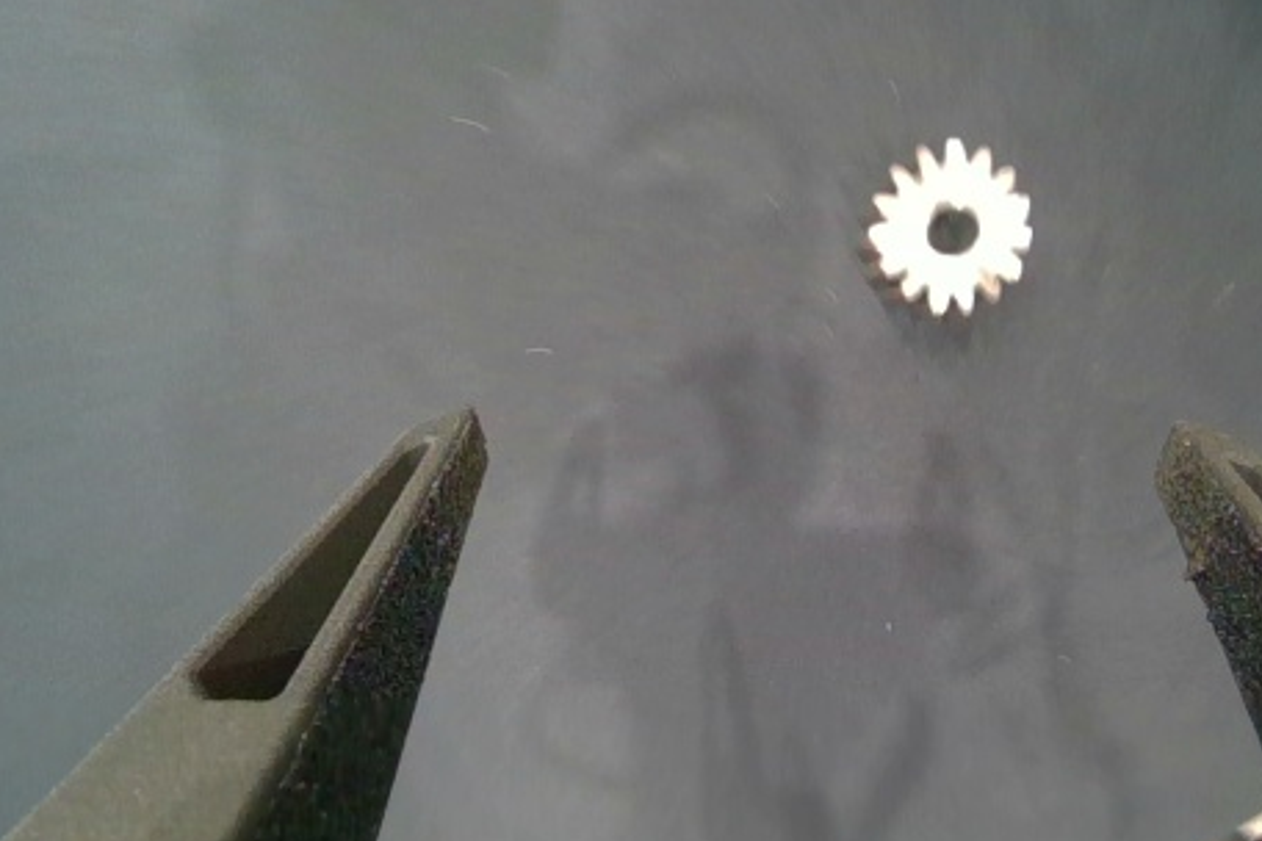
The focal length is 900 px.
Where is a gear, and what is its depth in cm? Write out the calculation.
Pixel: (953, 233)
Edges: (893, 175), (1012, 281)
Apparent span = √((1012 - 893)² + (281 - 175)²) = 159 px
Physical span ≈ 4.3 cm
Depth = focal length · physical span / apparent span = 900 · 4.3 / 159 = 24.3 cm
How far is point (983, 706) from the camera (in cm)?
28.2
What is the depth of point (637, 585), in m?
0.27
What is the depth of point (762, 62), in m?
0.25
